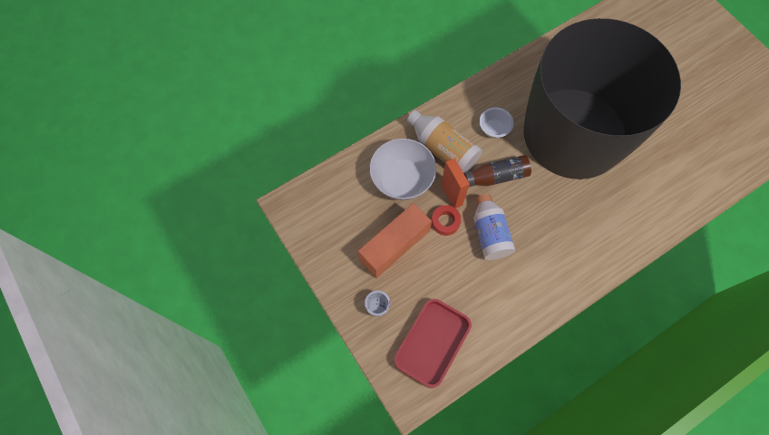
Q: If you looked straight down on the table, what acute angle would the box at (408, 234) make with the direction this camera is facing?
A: approximately 48 degrees
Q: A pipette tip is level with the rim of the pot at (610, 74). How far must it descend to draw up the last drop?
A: approximately 0.205 metres
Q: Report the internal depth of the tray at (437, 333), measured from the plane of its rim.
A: approximately 0.020 metres
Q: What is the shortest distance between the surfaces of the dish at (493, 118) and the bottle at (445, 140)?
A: approximately 0.042 metres
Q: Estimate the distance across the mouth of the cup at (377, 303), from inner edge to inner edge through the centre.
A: approximately 0.038 metres
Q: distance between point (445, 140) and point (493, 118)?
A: approximately 0.150 metres
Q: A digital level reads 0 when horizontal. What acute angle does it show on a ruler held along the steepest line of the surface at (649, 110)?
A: approximately 85 degrees
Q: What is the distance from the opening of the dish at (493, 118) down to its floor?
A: approximately 0.023 metres
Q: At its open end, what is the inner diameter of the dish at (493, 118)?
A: approximately 0.061 metres
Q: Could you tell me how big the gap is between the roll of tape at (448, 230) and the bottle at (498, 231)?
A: approximately 0.024 metres
